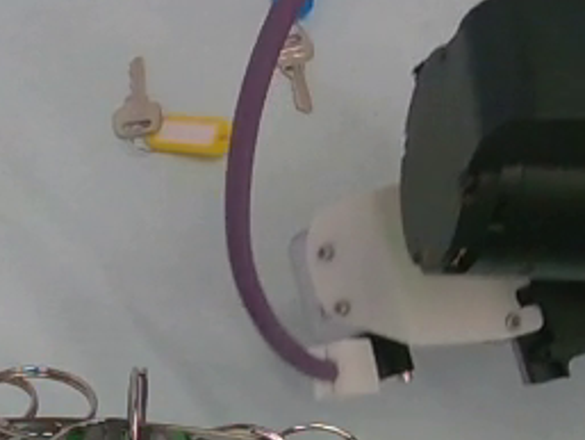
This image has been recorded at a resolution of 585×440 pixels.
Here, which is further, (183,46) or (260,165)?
(183,46)

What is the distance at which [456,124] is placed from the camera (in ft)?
0.743

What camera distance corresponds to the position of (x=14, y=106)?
469 mm

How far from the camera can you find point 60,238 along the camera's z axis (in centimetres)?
42.7

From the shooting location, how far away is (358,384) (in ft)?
1.091

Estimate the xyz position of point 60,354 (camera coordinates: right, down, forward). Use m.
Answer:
(-0.106, 0.061, 0.394)

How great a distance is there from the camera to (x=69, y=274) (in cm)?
41.7

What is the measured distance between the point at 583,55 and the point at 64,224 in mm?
281

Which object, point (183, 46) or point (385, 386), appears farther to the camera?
point (183, 46)

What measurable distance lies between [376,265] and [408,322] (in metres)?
0.022

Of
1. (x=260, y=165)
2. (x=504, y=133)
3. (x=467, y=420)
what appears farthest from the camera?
(x=260, y=165)

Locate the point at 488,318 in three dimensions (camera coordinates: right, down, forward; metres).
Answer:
(0.064, 0.034, 0.311)

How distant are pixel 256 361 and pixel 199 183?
100 mm

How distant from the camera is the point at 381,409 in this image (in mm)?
390

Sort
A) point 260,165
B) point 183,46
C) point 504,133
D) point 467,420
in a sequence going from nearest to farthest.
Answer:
1. point 504,133
2. point 467,420
3. point 260,165
4. point 183,46

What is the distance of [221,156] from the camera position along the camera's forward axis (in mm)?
456

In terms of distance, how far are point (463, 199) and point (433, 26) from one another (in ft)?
0.989

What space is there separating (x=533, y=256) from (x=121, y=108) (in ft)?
0.918

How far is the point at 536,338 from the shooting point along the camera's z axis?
32.3 centimetres

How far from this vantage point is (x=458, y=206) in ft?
0.748

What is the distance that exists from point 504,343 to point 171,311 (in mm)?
149

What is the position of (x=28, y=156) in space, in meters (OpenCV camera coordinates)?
(-0.136, -0.033, 0.452)

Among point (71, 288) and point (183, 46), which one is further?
point (183, 46)
